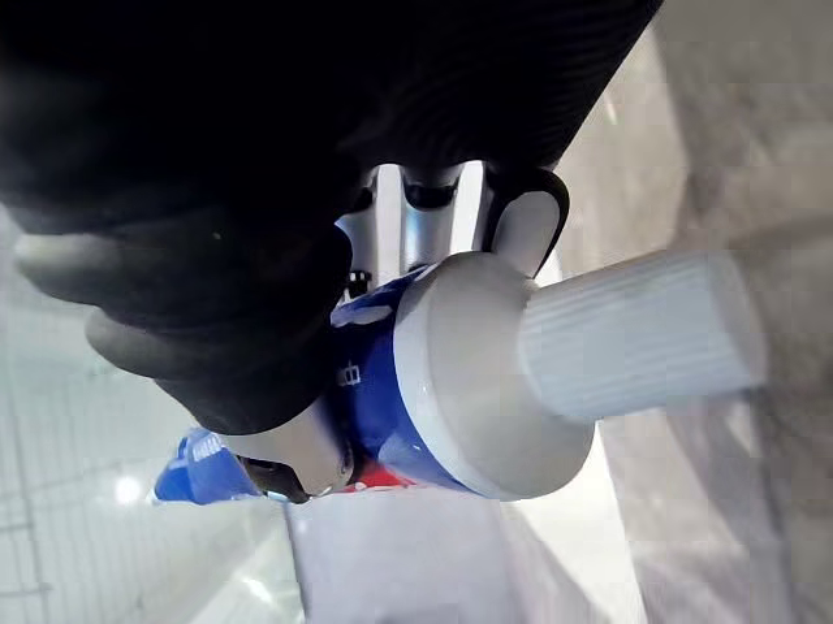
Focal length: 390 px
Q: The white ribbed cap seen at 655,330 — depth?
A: roughly 0.062 m
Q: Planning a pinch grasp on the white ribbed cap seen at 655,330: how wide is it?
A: roughly 0.025 m
